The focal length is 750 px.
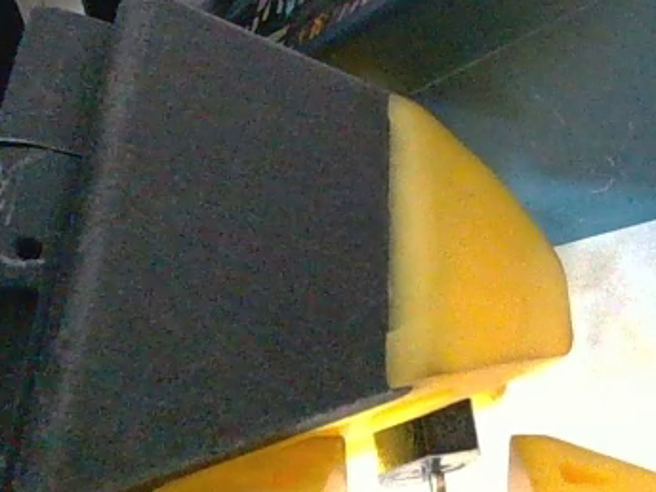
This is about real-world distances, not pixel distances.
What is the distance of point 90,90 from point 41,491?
0.043 m

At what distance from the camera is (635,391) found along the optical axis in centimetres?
12.7

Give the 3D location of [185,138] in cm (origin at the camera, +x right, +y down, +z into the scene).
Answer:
(-1.4, -1.1, 7.8)

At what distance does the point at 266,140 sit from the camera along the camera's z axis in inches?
3.26

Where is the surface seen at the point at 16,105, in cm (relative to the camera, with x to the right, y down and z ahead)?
(-3.4, -1.6, 8.6)

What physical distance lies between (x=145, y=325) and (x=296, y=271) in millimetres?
16

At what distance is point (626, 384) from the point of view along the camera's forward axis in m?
0.129

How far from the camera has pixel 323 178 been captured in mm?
85

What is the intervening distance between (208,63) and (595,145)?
6.4cm

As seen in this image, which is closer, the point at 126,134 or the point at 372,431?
the point at 126,134

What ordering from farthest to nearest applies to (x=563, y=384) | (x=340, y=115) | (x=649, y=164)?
(x=563, y=384) → (x=649, y=164) → (x=340, y=115)

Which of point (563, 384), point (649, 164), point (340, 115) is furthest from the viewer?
point (563, 384)

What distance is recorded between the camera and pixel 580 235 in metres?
0.145

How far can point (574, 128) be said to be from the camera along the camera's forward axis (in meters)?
0.110

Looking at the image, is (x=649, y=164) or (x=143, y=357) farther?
(x=649, y=164)

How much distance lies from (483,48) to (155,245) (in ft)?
0.165

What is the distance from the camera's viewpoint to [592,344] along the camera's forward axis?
0.450 ft

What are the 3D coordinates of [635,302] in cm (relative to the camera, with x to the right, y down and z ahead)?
(5.6, 1.0, 13.2)

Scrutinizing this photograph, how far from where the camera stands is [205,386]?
7.4cm

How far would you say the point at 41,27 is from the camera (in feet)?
0.296

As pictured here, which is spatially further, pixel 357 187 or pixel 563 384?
pixel 563 384
